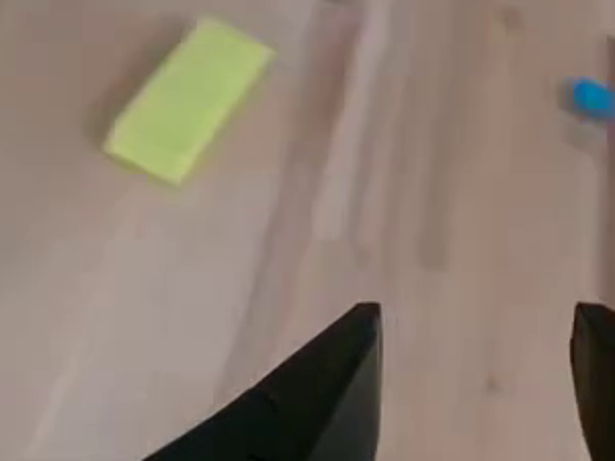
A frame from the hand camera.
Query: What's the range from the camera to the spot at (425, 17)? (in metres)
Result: about 0.214 metres
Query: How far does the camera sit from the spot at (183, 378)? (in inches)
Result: about 6.1 inches
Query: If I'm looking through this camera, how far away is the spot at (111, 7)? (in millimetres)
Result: about 193 millimetres
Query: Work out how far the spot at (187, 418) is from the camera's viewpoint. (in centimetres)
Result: about 15.3 centimetres
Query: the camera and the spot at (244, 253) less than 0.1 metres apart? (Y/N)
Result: N
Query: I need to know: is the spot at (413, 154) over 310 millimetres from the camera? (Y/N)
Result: N
